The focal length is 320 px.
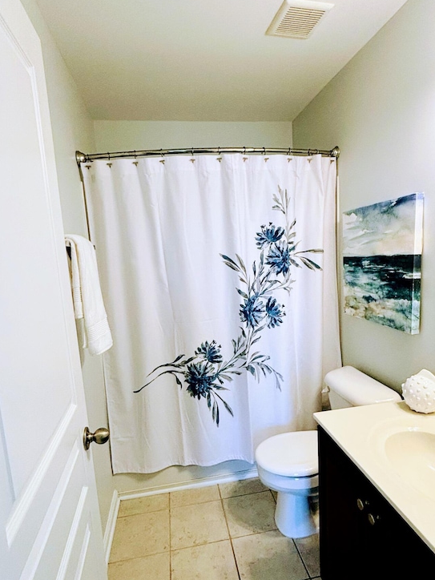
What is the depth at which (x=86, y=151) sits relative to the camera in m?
2.04

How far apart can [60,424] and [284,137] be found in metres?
2.53

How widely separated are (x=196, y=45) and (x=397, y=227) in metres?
1.27

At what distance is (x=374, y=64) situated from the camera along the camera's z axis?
1.54 meters

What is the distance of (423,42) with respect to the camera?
126 centimetres

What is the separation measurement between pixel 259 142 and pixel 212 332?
1.57 m

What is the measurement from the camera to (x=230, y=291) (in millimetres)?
1919

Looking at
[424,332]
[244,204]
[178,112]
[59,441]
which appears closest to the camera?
[59,441]

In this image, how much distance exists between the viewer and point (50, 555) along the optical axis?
0.62 m

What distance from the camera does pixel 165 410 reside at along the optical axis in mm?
1939

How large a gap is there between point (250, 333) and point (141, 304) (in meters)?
0.66

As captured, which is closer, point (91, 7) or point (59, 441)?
point (59, 441)

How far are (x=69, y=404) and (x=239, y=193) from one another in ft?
4.64

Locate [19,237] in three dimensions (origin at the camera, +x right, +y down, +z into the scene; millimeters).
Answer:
(-382, -100, 648)

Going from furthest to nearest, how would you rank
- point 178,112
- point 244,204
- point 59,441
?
point 178,112 → point 244,204 → point 59,441

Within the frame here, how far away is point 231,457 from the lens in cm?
202

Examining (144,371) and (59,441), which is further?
(144,371)

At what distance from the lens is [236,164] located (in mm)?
1850

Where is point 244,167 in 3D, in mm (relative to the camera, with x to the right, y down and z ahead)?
(159, -693, 1864)

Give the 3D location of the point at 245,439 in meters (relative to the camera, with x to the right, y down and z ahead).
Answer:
(0.18, 0.95, 2.01)

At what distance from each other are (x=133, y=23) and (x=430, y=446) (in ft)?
6.67

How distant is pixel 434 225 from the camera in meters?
1.28

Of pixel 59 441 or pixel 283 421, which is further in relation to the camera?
pixel 283 421
